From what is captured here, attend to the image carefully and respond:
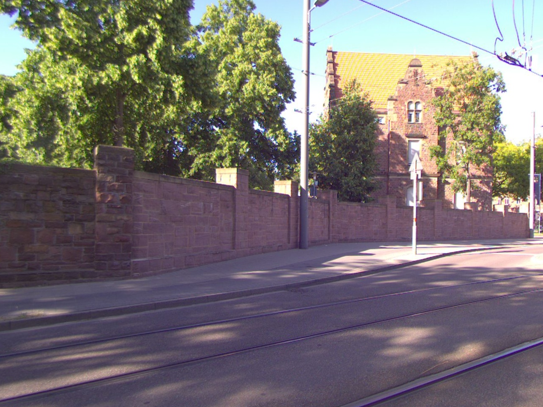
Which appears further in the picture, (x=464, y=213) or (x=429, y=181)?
(x=429, y=181)

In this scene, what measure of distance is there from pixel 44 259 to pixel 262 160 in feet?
89.5

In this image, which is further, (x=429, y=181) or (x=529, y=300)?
(x=429, y=181)

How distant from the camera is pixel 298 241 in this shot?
16926mm

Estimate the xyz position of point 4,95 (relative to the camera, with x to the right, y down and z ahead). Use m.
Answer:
(-10.72, -4.16, 17.90)

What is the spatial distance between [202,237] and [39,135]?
8.56 meters

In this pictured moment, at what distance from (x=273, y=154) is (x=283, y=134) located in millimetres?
3320

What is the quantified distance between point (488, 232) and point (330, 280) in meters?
26.4

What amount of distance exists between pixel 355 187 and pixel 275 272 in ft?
51.5

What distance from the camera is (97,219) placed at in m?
9.11

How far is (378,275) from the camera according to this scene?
10.6 m

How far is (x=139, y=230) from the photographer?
9700mm

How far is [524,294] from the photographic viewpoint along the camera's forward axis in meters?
8.05

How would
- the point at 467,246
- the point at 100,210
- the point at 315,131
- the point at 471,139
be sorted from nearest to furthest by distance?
the point at 100,210 < the point at 467,246 < the point at 315,131 < the point at 471,139

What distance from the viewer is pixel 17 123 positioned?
599 inches

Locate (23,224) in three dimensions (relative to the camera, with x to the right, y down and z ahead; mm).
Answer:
(-4824, 395, 8562)

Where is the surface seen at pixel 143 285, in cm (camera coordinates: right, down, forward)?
(-247, 155, 830)

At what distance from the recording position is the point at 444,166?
1547 inches

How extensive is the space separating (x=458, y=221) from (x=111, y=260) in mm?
25536

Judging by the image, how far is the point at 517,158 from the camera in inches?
2184

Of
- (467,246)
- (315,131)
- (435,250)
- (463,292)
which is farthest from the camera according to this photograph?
(315,131)

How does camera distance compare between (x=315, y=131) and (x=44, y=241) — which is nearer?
(x=44, y=241)

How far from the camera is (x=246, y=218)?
13906mm
